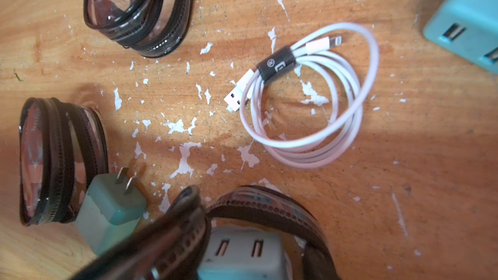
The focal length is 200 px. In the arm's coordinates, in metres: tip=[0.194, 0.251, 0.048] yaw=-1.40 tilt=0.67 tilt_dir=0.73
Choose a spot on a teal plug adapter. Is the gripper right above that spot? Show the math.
Teal plug adapter: at (481, 24)
Where the gripper would land: (247, 254)
Offset right in the image ~ 0.095 m
Offset up in the image ~ 0.092 m
Image right, in the arm's axes = (cos(yaw), sin(yaw)) = (cos(-1.40), sin(-1.40)) = (0.170, -0.985)
Image up, in the arm's axes = (-sin(yaw), cos(yaw)) = (0.985, 0.170)
Move = offset right * image right + offset up * image up = 0.095 * (0.170, -0.985) + 0.092 * (0.985, 0.170) = (0.107, -0.078) m
Goal = tip + move = (0.194, 0.251) + (0.107, -0.078) = (0.301, 0.173) m
Length of the move = sqrt(0.107**2 + (-0.078)**2) = 0.132 m
Lined up (within 0.02 m)? 0.132 >= 0.02, so no
